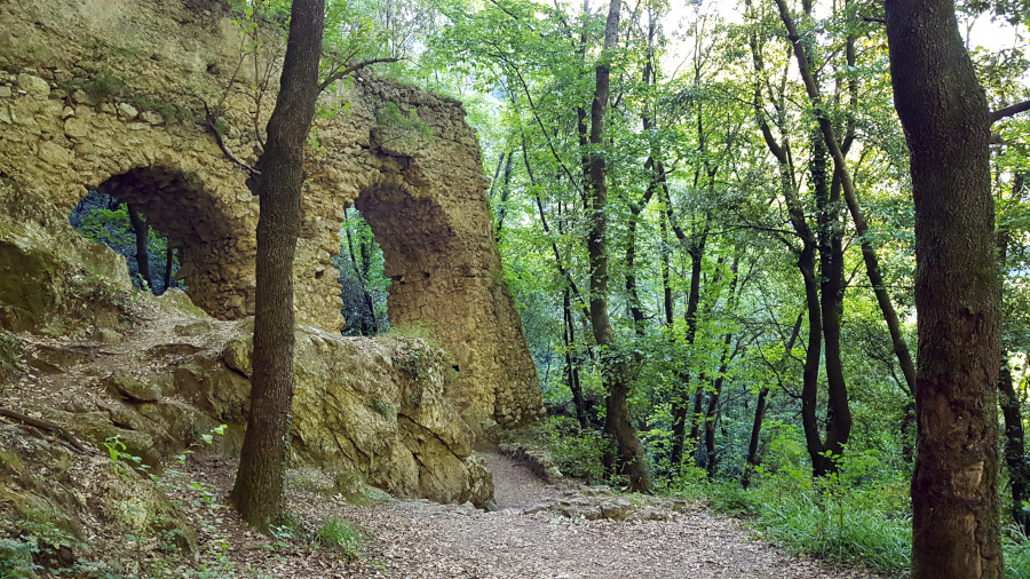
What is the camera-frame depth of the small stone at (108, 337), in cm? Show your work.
Edge pixels: (93, 334), (123, 337)
Real span across the view ≈ 29.7 cm
Span in the image = √((123 − 93)² + (337 − 334)²) = 30 px
Focal length ≈ 630 px
Depth = focal length × real span ÷ span in the image = 630 × 29.7 ÷ 30 = 623.7 cm
